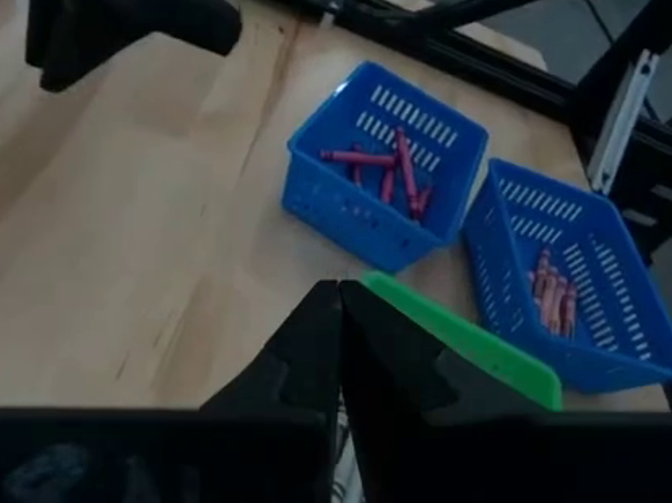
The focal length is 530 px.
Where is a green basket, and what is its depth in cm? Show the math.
Pixel: (520, 370)
Endpoints: (364, 278), (560, 395)
Apparent span = √((560 − 364)² + (395 − 278)²) = 228 px
Real span ≈ 11.1 cm
Depth = focal length × real span / apparent span = 530 × 11.1 / 228 = 25.8 cm
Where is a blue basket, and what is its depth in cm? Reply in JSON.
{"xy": [375, 104], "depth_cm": 42.5}
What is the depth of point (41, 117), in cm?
33.6
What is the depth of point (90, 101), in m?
0.360
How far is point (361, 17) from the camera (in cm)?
55.9
